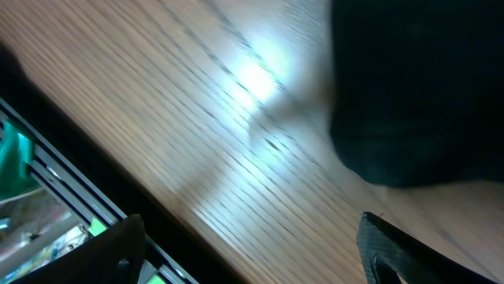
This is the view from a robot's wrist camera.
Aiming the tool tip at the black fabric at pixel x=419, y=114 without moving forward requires six centimetres to the right and four centimetres up.
